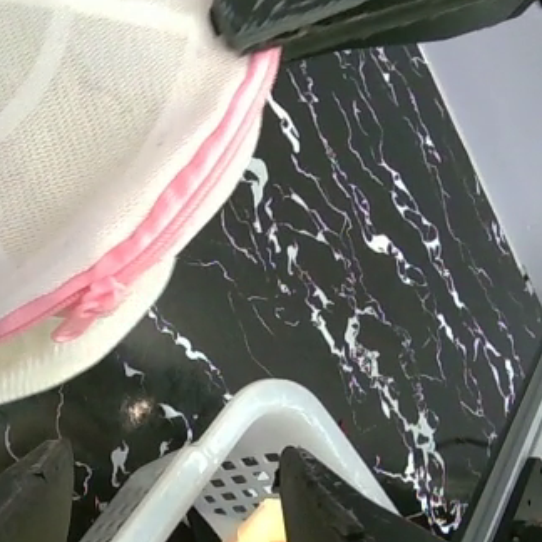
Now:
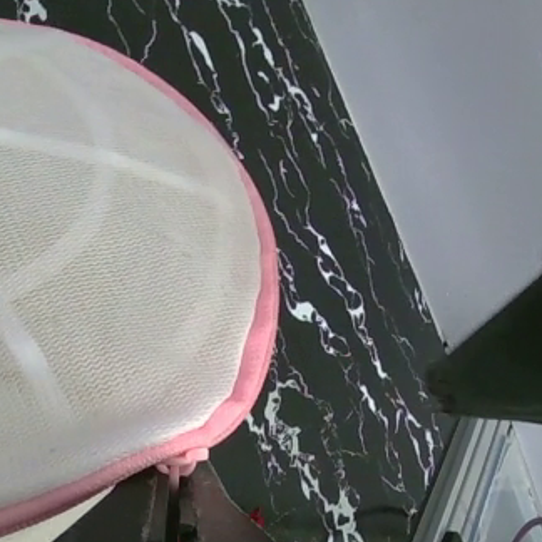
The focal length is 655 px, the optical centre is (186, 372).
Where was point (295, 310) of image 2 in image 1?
[371, 242]
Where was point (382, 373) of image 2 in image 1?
[459, 303]
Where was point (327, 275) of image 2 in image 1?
[402, 209]
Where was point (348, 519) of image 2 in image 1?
[428, 439]
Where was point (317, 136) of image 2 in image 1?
[389, 78]
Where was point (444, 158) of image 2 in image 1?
[520, 88]
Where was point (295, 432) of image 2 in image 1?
[374, 356]
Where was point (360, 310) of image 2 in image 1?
[436, 242]
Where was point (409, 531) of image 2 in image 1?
[489, 454]
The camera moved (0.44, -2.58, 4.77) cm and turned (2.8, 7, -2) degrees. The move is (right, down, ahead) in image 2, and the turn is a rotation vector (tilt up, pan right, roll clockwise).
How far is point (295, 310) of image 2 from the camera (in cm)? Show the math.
In image 1: (371, 242)
Lens distortion: small
With the camera's turn undone = (371, 242) rotated by (-2.8, -7, 2) degrees = (290, 283)
Shift in y = 283 - 310 = -27 px
Pixels from centre = 283 - 372 = -89 px
Depth = (focal length * move down - pixels from centre * move ahead) / shift = (655 * (-2.58) - (-89) * 4.77) / (-27) = (-1689.9 - (-424.53)) / (-27) = -1265.37 / (-27) = 46.9 cm
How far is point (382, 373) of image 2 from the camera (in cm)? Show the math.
In image 1: (459, 303)
Lens distortion: small
With the camera's turn undone = (459, 303) rotated by (-2.8, -7, 2) degrees = (370, 345)
Shift in y = 345 - 373 = -28 px
Pixels from centre = 345 - 372 = -27 px
Depth = (focal length * move down - pixels from centre * move ahead) / shift = (655 * (-2.58) - (-27) * 4.77) / (-28) = (-1689.9 - (-128.79)) / (-28) = -1561.11 / (-28) = 55.8 cm
